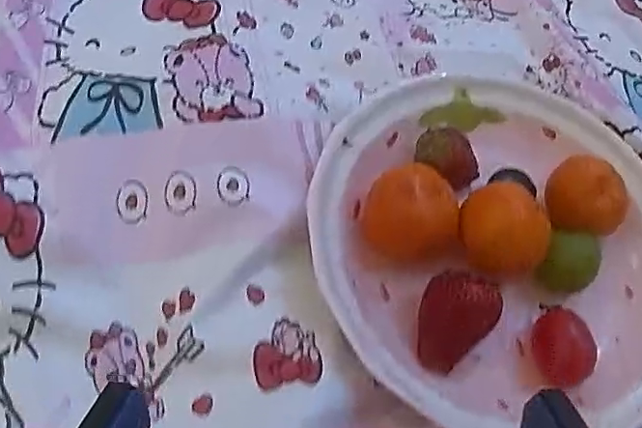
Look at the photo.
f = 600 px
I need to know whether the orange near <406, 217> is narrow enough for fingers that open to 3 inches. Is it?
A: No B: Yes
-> B
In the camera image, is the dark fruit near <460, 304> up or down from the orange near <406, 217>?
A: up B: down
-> B
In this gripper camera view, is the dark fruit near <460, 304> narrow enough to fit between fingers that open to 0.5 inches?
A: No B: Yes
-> A
